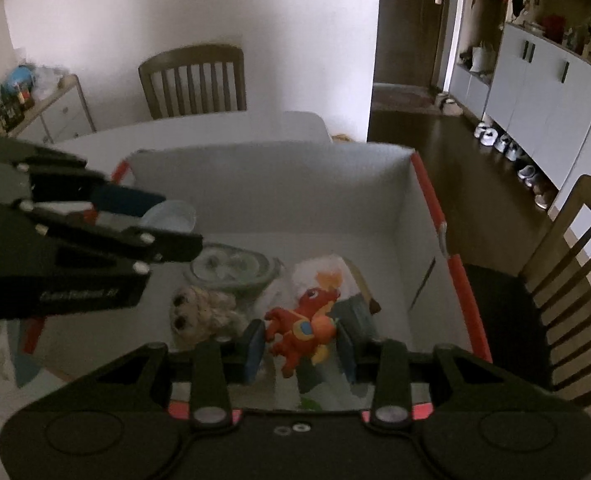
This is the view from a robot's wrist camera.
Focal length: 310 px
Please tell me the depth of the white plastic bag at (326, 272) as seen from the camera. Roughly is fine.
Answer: 20 cm
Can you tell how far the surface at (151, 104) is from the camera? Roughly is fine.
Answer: 111 cm
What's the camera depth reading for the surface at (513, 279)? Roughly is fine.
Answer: 64 cm
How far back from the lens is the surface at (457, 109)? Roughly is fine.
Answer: 221 cm
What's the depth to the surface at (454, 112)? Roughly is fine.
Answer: 222 cm
